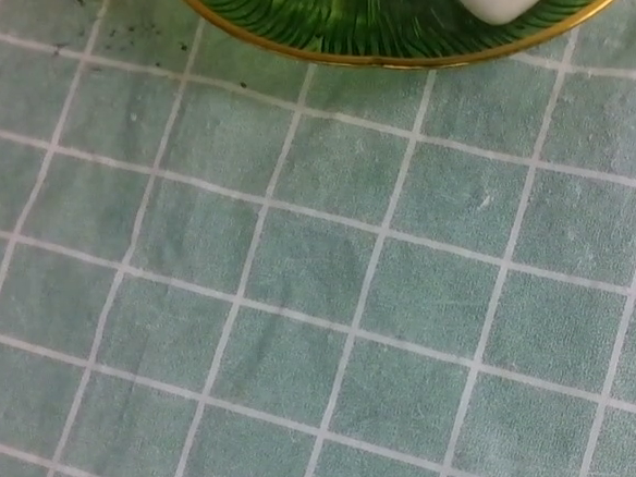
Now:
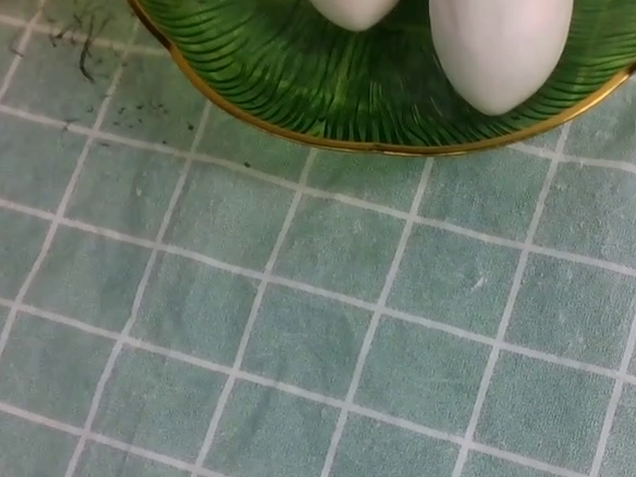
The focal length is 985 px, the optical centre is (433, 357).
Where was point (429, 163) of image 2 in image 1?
[431, 78]
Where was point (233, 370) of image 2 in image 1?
[237, 298]
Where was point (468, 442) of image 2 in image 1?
[478, 364]
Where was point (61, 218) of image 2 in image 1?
[56, 146]
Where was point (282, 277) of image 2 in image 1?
[283, 201]
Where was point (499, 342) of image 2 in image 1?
[507, 262]
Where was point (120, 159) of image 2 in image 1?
[113, 83]
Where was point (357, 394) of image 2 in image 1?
[363, 319]
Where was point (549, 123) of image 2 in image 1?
[554, 30]
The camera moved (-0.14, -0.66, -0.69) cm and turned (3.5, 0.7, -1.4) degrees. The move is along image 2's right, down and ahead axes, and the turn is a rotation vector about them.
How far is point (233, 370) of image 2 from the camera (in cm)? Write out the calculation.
Same point in image 1: (237, 298)
Lens distortion: small
Corrected for the turn = (237, 298) rotated by (-3.5, -0.7, 1.4) degrees = (226, 353)
Shift in y = 353 - 370 = -17 px
Pixels from centre = 353 - 357 = -4 px
Depth = (focal length × move down - pixels from centre × move ahead) / shift = (985 × (-0.66) - (-4) × (-0.69)) / (-17) = (-650.1 - 2.76) / (-17) = -652.86 / (-17) = 38.4 cm
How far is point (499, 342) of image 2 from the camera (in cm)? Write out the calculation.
Same point in image 1: (507, 262)
Lens distortion: small
Corrected for the turn = (507, 262) rotated by (-3.5, -0.7, 1.4) degrees = (496, 324)
Shift in y = 324 - 342 = -18 px
Pixels from centre = 324 - 357 = -33 px
Depth = (focal length × move down - pixels from centre × move ahead) / shift = (985 × (-0.66) - (-33) × (-0.69)) / (-18) = (-650.1 - 22.77) / (-18) = -672.87 / (-18) = 37.4 cm
